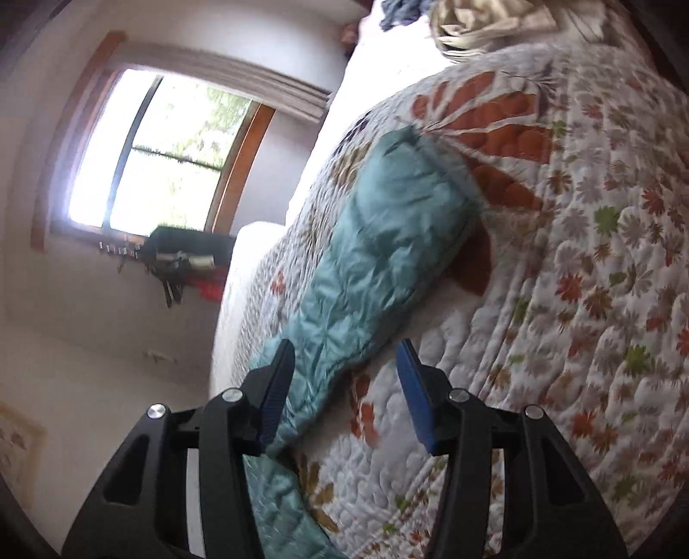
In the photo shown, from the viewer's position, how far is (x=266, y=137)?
1.816 metres

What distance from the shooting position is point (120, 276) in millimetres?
1553

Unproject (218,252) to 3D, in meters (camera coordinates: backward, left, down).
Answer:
(-1.668, 0.865, -0.200)

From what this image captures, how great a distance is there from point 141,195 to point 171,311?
39.23 inches

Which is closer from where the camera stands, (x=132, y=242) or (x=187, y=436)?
(x=187, y=436)

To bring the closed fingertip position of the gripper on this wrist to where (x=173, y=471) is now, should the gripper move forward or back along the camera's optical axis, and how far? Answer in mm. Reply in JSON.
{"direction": "back", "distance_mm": 81}

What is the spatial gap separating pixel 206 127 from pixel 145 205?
807 millimetres

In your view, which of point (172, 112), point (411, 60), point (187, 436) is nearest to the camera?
point (187, 436)

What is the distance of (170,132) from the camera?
5.053 feet

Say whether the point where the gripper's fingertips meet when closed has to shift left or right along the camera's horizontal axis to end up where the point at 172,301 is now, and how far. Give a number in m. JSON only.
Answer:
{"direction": "left", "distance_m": 1.233}

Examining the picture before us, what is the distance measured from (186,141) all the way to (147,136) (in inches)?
14.63

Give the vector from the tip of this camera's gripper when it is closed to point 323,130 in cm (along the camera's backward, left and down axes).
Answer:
(-135.1, 13.5, -99.0)

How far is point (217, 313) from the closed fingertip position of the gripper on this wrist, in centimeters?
212.8

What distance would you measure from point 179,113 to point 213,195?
821mm

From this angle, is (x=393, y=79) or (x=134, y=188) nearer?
(x=393, y=79)

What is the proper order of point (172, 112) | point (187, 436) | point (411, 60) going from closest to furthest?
point (187, 436)
point (411, 60)
point (172, 112)

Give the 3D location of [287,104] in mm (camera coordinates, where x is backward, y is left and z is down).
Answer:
(-1657, 438, -1353)

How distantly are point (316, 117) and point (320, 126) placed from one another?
152 millimetres

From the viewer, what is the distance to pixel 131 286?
1609 millimetres

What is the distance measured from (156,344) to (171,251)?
877 millimetres

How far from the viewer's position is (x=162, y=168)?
160.8cm

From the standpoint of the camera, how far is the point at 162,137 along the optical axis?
59.76 inches

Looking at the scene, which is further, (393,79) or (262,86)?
(262,86)

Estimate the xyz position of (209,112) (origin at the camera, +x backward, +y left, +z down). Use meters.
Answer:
(-1.638, 1.109, -1.390)

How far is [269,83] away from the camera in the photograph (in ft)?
5.022

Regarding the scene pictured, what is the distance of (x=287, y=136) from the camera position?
6.136 feet

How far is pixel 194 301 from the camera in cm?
187.5
